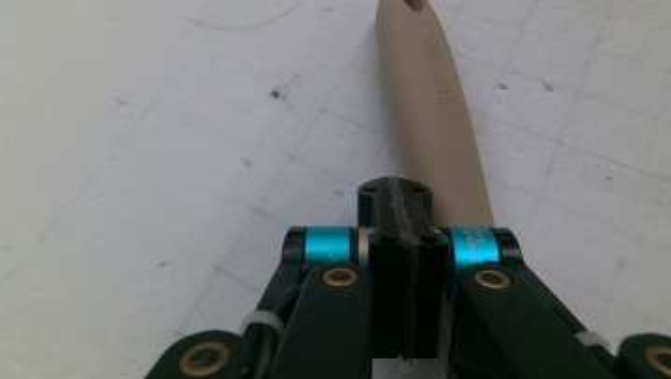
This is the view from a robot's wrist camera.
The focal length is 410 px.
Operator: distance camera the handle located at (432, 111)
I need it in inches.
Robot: Roughly 3.7 inches.
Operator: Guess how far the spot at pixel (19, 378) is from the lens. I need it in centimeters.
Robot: Approximately 11.0 centimeters.
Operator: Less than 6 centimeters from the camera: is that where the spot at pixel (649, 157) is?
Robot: no
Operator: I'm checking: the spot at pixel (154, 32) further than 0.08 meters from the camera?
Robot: yes
